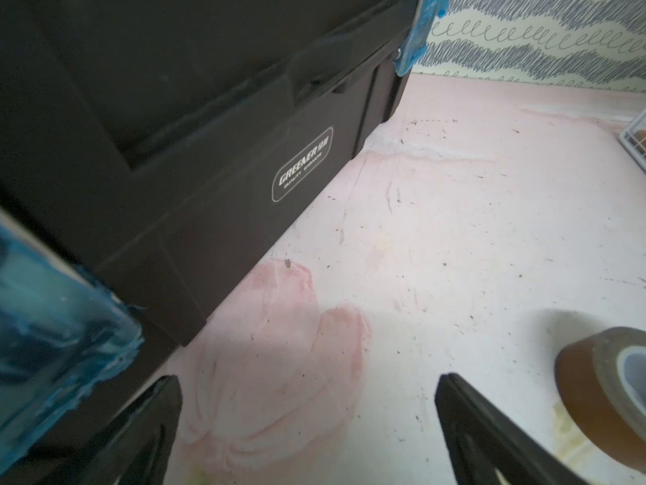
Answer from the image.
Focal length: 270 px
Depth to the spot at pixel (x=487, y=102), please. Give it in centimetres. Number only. 32.2
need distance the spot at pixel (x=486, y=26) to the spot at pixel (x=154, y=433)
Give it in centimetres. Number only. 47.5
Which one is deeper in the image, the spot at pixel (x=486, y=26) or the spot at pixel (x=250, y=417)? spot at pixel (x=486, y=26)
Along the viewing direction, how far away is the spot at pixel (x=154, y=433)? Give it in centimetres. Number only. 8.0
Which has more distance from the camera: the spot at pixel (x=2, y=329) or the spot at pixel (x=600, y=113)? spot at pixel (x=600, y=113)
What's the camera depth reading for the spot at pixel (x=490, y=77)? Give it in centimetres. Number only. 38.6
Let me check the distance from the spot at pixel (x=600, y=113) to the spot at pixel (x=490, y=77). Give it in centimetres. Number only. 13.0
